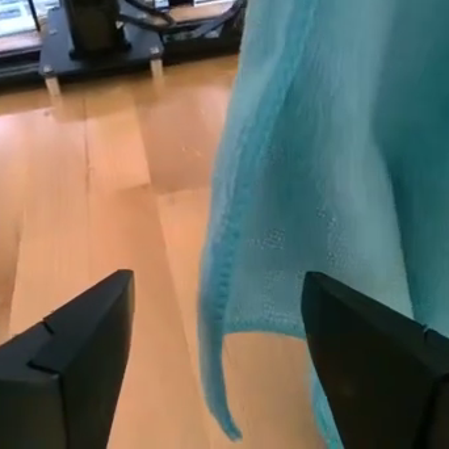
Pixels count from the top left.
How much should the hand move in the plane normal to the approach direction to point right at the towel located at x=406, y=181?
The gripper should go 5.6 centimetres to the right and 2.2 centimetres up.
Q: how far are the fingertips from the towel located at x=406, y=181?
That's about 6.6 centimetres.
